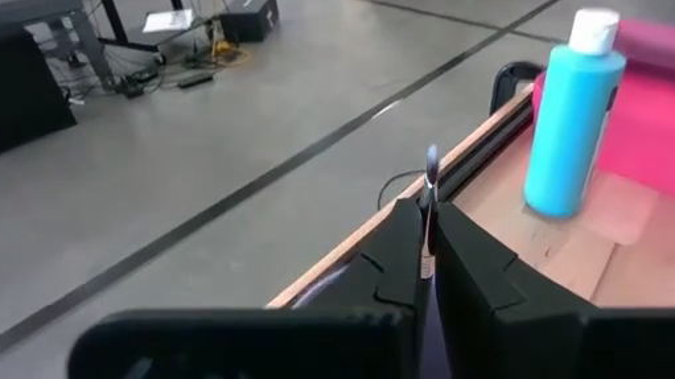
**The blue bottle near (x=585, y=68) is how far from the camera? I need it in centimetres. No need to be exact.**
28 cm

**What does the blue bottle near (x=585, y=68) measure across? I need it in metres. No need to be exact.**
0.05 m

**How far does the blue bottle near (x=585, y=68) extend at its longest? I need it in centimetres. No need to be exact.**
17 cm

